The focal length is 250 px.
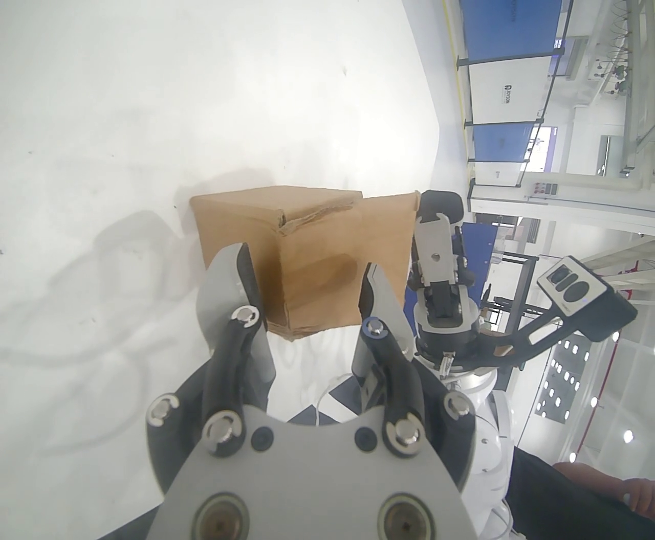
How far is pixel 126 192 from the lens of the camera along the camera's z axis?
4.94 inches

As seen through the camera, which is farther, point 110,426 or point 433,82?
point 433,82

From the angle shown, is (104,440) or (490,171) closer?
(104,440)

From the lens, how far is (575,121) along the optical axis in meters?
4.32

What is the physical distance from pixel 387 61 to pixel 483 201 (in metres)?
6.86

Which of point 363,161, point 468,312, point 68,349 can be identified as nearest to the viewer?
point 68,349

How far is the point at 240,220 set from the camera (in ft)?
0.41

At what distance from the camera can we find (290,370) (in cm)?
29.3

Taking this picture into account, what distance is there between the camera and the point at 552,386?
196.21 inches

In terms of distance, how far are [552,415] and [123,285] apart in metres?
7.81

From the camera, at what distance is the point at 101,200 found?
11.7 centimetres

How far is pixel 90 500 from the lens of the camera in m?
0.14

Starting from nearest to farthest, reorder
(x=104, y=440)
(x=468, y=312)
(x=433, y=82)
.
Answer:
(x=104, y=440)
(x=468, y=312)
(x=433, y=82)

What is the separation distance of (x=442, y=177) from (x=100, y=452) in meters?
4.57

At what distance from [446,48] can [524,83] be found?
1246 mm

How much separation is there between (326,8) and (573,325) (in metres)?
0.33

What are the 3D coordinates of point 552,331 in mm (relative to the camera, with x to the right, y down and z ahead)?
(187, 49, 185)

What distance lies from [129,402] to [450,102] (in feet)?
14.52

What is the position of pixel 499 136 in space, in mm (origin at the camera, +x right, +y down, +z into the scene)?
(3249, -2397, 4200)

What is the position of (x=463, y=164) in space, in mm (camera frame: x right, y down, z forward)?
(3060, -2229, 5059)

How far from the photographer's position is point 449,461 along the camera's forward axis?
0.06m

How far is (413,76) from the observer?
16.15 inches

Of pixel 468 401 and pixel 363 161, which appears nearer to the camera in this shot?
pixel 468 401
